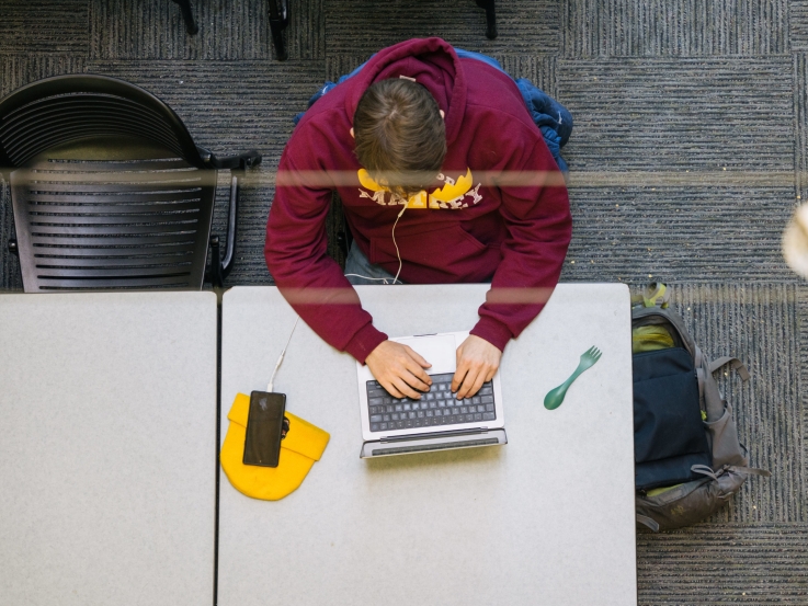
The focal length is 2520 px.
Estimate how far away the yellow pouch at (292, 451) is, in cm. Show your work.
Edge pixels: (228, 414), (322, 454)
Real size across the line of sight ≈ 28.2 cm
Size in the image = √((322 − 228)² + (454 − 414)²) = 102 px
Depth = focal length × real size / size in the image = 2520 × 28.2 / 102 = 696.7 cm
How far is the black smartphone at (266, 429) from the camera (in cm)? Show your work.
Edge pixels: (269, 391), (261, 466)
Real size across the line of sight ≈ 20.8 cm
Size in the image = √((269 − 261)² + (466 − 391)²) = 75 px
Depth = focal length × real size / size in the image = 2520 × 20.8 / 75 = 698.9 cm
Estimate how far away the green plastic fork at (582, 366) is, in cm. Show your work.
Edge pixels: (598, 348), (545, 408)
Real size across the line of sight ≈ 22.0 cm
Size in the image = √((598 − 545)² + (408 − 348)²) = 80 px
Depth = focal length × real size / size in the image = 2520 × 22.0 / 80 = 693.0 cm
